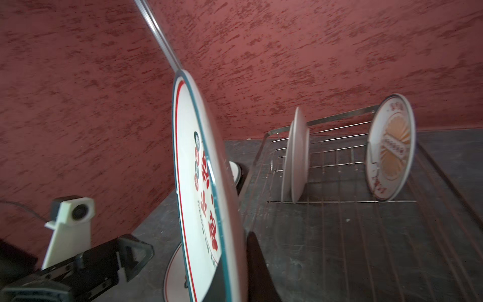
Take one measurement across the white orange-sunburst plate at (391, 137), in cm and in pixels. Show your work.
Real size ≈ 17.1 cm
Opposite edges: (384, 200), (397, 94)
Apparent size = √((397 - 384)² + (200 - 94)²) = 107 px
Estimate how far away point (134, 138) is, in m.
0.70
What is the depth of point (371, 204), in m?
0.34
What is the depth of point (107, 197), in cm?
62.8
